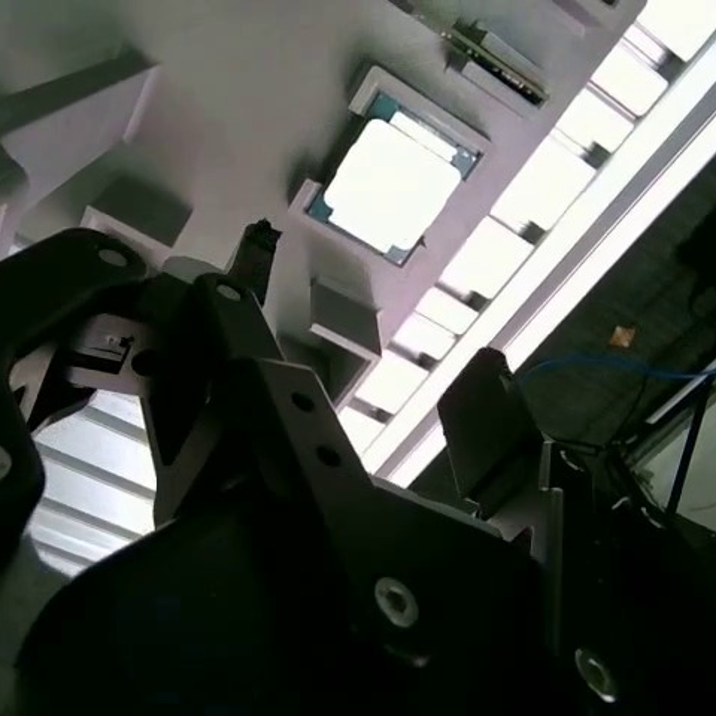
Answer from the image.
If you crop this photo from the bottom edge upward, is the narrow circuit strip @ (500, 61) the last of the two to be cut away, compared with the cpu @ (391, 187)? Yes.
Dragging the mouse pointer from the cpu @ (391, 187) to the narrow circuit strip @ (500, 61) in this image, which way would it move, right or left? Right.
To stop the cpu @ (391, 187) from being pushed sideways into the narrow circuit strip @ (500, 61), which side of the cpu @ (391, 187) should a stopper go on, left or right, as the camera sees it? Right.
